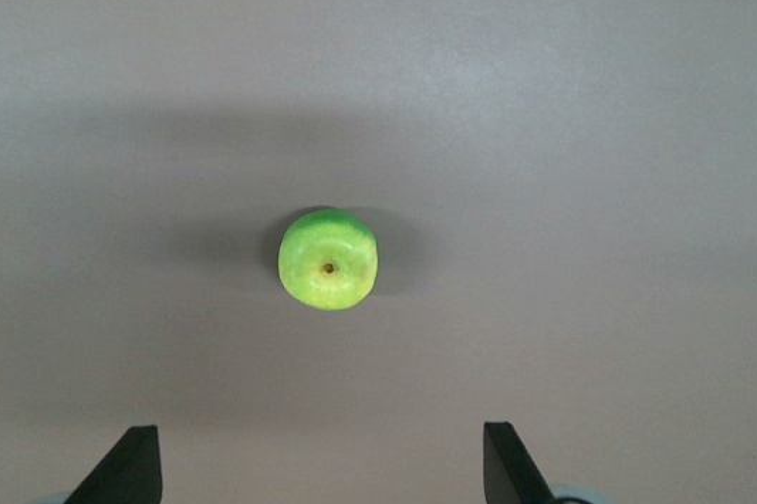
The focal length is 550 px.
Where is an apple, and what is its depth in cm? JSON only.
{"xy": [328, 249], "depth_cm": 41.6}
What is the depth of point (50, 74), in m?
0.449
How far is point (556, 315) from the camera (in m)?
0.487
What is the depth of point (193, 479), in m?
0.535
